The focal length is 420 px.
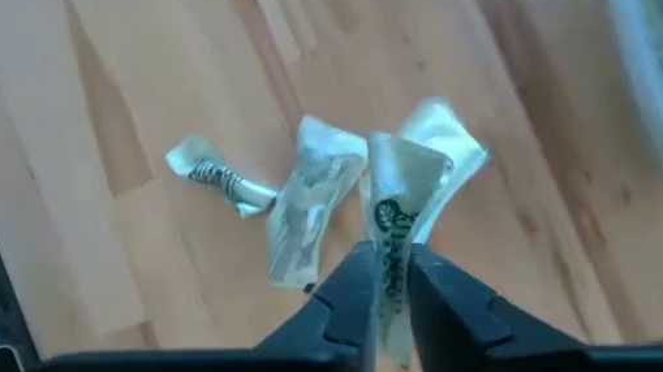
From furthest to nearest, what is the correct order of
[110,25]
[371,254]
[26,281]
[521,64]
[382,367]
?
[26,281]
[110,25]
[382,367]
[521,64]
[371,254]

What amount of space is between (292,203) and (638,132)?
5.53 inches

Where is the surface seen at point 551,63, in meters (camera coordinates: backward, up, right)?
(-0.160, 0.048, 0.086)

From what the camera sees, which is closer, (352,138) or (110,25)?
(352,138)

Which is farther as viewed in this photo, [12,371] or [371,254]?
[12,371]

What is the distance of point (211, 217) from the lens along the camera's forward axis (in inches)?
8.74

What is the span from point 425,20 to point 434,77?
0.080 ft

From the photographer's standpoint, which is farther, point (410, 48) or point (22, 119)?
point (22, 119)

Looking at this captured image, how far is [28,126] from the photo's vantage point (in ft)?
0.870

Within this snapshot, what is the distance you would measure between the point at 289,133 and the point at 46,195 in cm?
16.9

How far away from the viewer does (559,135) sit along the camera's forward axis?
0.528 ft

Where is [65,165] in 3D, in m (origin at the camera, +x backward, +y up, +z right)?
(-0.257, 0.012, -0.157)

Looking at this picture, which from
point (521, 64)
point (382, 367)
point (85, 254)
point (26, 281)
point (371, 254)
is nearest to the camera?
point (371, 254)

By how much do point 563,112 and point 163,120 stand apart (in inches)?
7.57

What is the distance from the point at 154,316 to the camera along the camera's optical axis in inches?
9.52

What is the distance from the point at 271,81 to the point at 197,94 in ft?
0.141

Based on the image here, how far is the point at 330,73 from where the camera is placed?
193 millimetres

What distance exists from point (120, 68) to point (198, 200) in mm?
87

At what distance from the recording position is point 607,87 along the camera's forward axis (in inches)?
6.04

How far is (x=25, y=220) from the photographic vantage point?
27.3 centimetres

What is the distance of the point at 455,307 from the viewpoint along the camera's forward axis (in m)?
0.069

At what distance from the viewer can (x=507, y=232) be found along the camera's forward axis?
17.1cm

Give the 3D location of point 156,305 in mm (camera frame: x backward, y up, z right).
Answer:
(-240, -67, -97)
